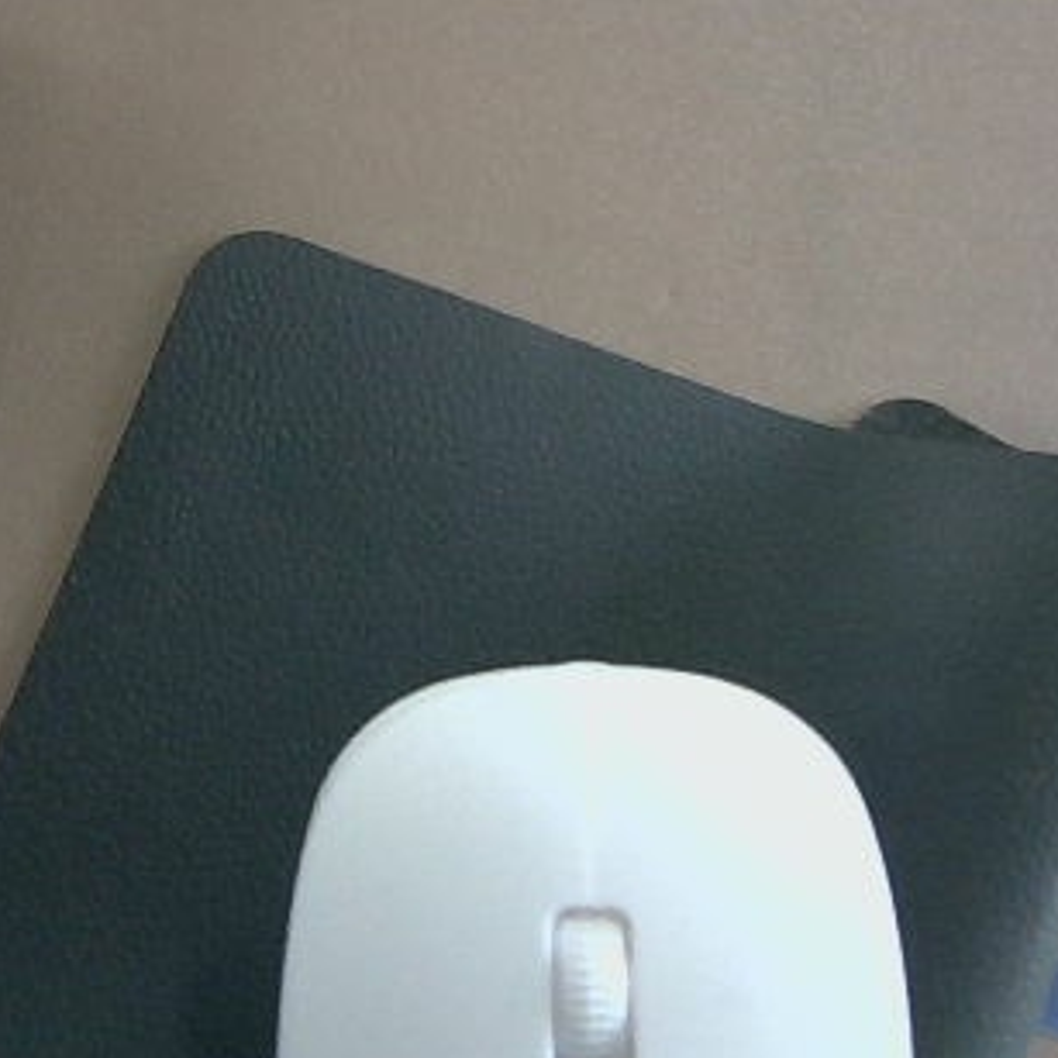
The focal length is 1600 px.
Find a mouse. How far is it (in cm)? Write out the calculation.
Pixel: (539, 1052)
Edges: (287, 933), (897, 933)
Span in the image = 897 − 287 = 610 px
Physical span ≈ 5.9 cm
Depth = focal length × physical span ÷ span in the image = 1600 × 5.9 ÷ 610 = 15.5 cm
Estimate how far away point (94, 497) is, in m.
0.227
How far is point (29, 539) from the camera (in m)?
0.224
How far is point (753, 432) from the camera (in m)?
0.239
